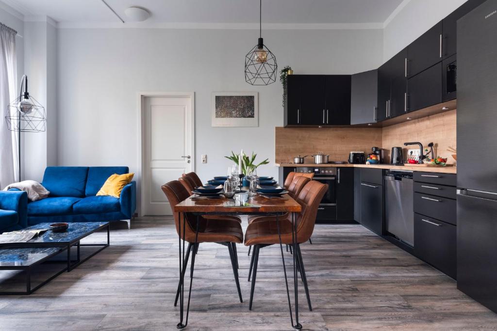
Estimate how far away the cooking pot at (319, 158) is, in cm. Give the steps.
Edge pixels: (311, 155), (328, 155)
Real span ≈ 27.6 cm
Apparent span = 328 - 311 = 17 px
Focal length ≈ 290 px
Depth = focal length · real span / apparent span = 290 · 27.6 / 17 = 470.8 cm
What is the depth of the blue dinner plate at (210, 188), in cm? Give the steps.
Edge pixels: (194, 189), (222, 189)
Real span ≈ 19.9 cm
Apparent span = 222 - 194 = 28 px
Depth = focal length · real span / apparent span = 290 · 19.9 / 28 = 206.1 cm
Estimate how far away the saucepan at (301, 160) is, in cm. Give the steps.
Edge pixels: (293, 162), (308, 155)
Real span ≈ 25.8 cm
Apparent span = √((308 - 293)² + (162 - 155)²) = 17 px
Depth = focal length · real span / apparent span = 290 · 25.8 / 17 = 440.1 cm
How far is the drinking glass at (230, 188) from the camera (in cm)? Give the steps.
Edge pixels: (229, 179), (228, 198)
Real span ≈ 13.5 cm
Apparent span = √((229 - 228)² + (198 - 179)²) = 19 px
Depth = focal length · real span / apparent span = 290 · 13.5 / 19 = 206.1 cm
